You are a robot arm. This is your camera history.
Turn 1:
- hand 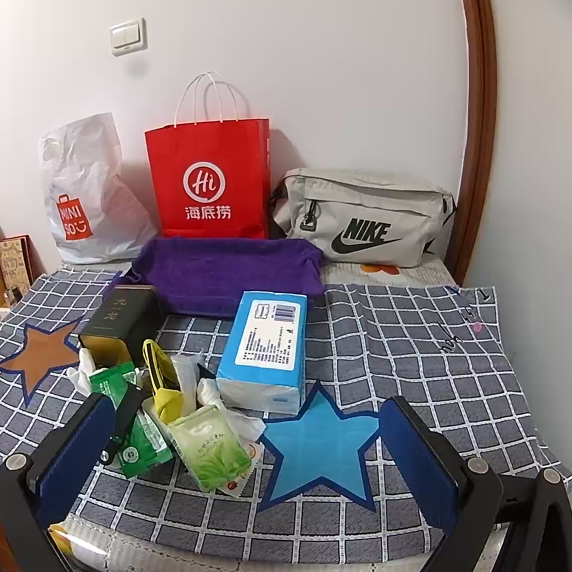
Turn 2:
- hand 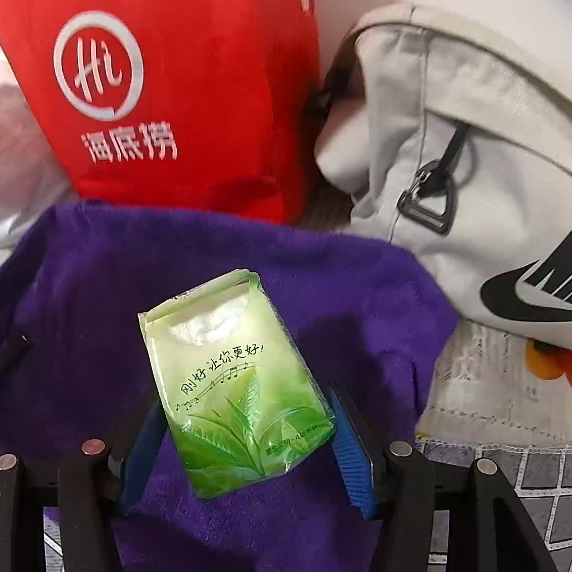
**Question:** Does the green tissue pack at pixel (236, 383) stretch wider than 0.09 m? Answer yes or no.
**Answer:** no

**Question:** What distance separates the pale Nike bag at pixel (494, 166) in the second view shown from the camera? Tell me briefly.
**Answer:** Looks like 0.106 m.

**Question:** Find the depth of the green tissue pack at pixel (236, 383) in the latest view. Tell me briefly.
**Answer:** Estimated at 0.097 m.

